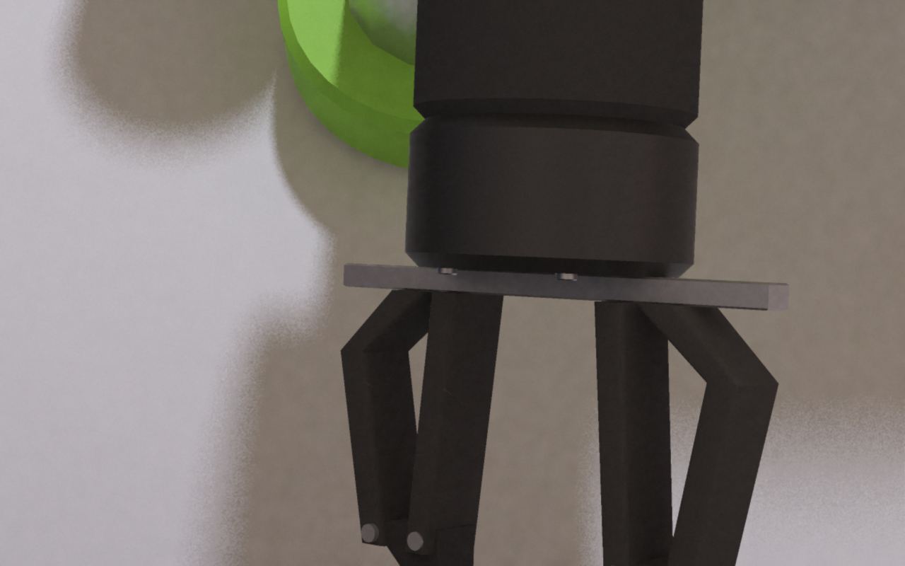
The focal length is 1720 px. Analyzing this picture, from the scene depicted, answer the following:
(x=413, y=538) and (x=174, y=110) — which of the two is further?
(x=174, y=110)

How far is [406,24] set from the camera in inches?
25.27

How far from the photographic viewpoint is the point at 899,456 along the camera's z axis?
62.9 cm

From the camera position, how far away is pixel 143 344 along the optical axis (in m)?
0.66

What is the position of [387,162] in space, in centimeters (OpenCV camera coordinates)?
(-2.6, -4.8, 68.3)

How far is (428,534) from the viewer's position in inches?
16.39

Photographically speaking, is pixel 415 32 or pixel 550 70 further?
pixel 415 32

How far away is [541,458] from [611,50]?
282mm

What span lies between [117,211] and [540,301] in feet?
0.56

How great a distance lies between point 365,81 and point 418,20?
26.4 cm

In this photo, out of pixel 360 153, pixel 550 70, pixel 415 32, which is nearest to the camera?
pixel 550 70

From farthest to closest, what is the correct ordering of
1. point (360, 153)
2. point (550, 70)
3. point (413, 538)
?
point (360, 153) > point (413, 538) > point (550, 70)

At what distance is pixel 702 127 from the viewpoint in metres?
0.69

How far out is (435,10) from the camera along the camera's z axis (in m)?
0.39

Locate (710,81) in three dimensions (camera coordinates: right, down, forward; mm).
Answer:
(105, -82, 702)

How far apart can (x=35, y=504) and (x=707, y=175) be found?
286mm

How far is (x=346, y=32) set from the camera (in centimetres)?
67.4

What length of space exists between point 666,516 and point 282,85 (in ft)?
1.18

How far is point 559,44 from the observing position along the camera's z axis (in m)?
0.37

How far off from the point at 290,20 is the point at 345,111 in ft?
0.15

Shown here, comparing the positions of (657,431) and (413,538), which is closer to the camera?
(657,431)

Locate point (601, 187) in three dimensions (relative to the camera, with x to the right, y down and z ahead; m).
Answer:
(0.032, -0.021, 0.374)

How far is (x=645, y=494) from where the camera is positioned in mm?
387
